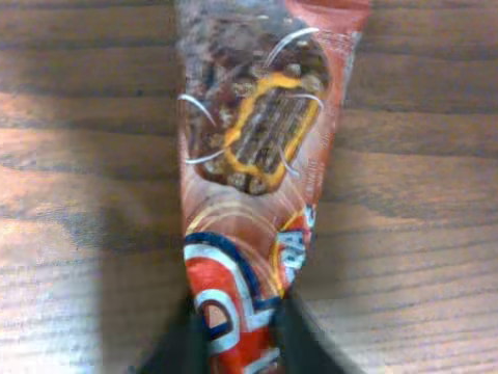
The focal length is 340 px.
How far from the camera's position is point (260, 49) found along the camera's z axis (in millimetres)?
79

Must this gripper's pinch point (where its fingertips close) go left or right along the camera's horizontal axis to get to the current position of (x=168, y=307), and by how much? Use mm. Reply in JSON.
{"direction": "left", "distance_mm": 19}

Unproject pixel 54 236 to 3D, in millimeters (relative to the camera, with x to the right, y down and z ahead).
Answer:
(-58, 15, 97)

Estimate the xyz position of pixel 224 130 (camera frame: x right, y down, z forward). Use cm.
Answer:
(-0.6, -1.3, 7.8)

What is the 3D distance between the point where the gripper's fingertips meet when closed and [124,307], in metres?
0.033

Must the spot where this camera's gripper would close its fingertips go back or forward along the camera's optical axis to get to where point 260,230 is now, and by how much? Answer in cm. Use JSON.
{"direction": "back", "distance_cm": 1.8}

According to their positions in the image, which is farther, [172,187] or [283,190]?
[172,187]

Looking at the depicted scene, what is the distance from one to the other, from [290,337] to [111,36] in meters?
0.096

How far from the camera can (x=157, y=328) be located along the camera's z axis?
0.328ft

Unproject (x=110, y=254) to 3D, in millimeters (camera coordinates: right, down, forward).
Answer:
(-42, 20, 99)

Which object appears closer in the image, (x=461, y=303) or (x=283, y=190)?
(x=283, y=190)

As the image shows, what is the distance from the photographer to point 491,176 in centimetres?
11.4

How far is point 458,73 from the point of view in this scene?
0.372ft

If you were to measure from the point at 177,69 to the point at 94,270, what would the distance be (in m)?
0.066

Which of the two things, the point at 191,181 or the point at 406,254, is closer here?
the point at 191,181

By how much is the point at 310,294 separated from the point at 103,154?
0.252 feet

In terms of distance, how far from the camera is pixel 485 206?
0.114m

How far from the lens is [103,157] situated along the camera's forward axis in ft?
0.324

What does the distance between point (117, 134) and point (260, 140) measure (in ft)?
0.157

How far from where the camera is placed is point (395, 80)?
111 mm

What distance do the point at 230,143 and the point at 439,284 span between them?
8.5cm

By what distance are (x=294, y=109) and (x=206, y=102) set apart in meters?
0.021

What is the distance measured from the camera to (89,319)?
3.84 inches

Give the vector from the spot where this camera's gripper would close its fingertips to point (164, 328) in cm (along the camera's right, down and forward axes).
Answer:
(-2.1, 0.8, 0.6)

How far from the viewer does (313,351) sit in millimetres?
61
